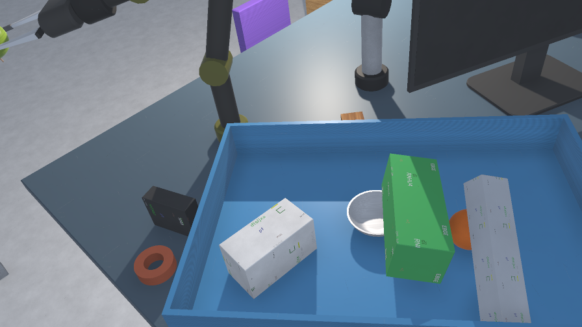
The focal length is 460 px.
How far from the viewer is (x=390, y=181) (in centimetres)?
69.7

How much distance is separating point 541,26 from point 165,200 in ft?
2.507

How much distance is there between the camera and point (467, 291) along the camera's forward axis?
645 millimetres

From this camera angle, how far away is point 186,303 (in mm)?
653

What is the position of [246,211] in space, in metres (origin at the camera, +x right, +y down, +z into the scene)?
(-0.077, 0.084, 0.806)

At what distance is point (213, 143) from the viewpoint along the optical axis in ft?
3.162

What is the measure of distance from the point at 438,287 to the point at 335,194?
0.777 feet

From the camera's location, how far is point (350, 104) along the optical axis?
1010 mm

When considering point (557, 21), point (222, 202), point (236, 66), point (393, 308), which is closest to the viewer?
point (393, 308)

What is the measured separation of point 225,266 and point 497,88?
0.673 metres

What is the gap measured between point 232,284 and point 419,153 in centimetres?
41.9

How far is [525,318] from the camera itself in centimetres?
56.7

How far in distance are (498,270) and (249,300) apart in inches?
13.36

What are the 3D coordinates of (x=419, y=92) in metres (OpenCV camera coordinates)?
(0.281, -0.156, 1.015)

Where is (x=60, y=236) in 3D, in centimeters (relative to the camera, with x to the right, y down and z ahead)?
(-88.8, 28.2, 178.9)

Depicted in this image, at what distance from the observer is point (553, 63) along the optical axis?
1021mm

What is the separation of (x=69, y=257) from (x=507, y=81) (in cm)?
155.4

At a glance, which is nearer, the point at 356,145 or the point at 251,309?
the point at 251,309

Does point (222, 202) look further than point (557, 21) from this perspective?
No

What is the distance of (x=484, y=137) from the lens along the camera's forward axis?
2.724 ft

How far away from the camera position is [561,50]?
107.4 cm

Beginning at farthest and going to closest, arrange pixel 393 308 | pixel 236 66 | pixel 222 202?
pixel 236 66
pixel 222 202
pixel 393 308

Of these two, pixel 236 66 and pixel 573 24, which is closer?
pixel 573 24
